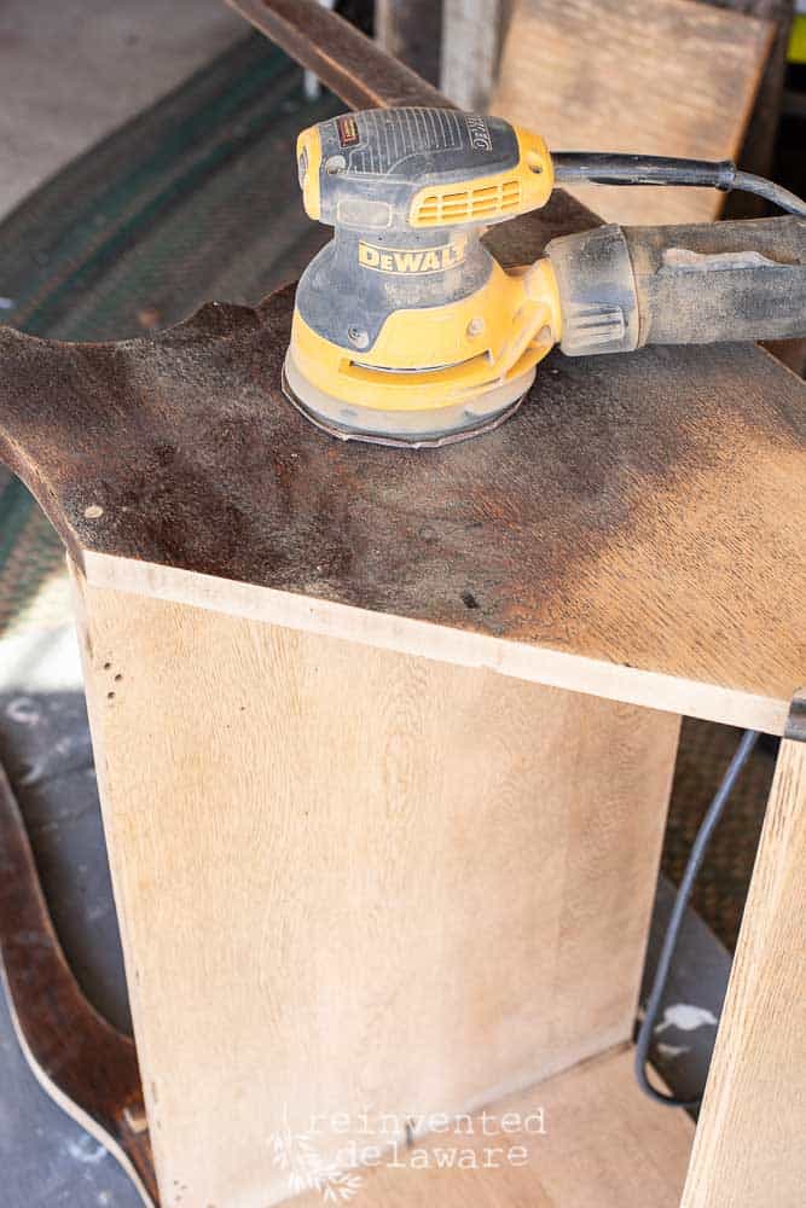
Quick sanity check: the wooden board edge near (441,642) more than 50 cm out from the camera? yes
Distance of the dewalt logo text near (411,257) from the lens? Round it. 103 cm
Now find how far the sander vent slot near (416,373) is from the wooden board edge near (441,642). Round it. 17 cm
